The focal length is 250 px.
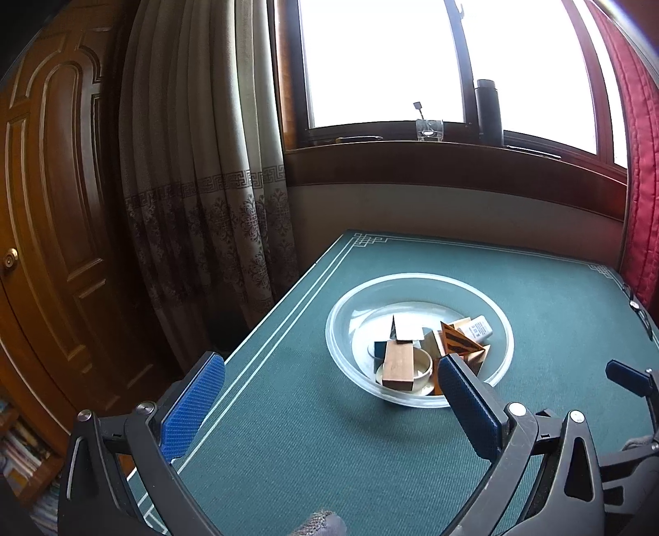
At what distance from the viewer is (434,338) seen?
234mm

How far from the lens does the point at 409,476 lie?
5.98 inches

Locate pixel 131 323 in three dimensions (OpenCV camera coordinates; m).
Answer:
(-0.841, 0.187, 0.820)

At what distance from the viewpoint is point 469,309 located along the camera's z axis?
0.310m

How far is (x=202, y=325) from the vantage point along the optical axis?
0.938 metres

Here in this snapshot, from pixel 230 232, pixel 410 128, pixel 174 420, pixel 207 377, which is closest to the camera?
pixel 174 420

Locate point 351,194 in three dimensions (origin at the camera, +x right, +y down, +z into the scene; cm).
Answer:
(5.9, -22.8, 65.5)

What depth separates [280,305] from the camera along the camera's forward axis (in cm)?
38.3

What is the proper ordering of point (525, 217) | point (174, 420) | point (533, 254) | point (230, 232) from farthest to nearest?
point (230, 232) > point (525, 217) > point (533, 254) > point (174, 420)

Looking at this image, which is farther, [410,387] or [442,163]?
[442,163]

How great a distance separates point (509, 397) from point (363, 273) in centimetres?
31.5

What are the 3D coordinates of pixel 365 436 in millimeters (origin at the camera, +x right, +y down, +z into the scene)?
(33, 141, 193)

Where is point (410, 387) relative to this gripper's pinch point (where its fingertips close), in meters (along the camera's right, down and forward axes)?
(0.069, 0.059, 0.065)

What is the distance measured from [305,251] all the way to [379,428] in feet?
2.143

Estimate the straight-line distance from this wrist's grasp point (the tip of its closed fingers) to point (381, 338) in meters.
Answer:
0.189

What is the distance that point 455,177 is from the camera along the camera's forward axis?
0.520 metres

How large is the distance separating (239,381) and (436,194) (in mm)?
575

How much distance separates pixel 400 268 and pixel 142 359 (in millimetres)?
1141

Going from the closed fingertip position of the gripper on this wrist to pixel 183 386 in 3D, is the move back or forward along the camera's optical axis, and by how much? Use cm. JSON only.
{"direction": "back", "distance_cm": 5.3}

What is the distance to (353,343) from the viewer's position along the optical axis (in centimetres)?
29.9

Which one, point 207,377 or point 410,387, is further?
point 410,387

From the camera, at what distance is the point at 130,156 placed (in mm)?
572

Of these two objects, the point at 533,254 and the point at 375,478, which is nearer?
the point at 375,478

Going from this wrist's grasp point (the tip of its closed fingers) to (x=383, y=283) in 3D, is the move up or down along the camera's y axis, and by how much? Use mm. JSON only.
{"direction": "up", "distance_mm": 28}

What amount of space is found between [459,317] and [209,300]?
0.877 metres

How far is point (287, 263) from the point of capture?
2.597ft

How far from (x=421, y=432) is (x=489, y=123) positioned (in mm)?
657
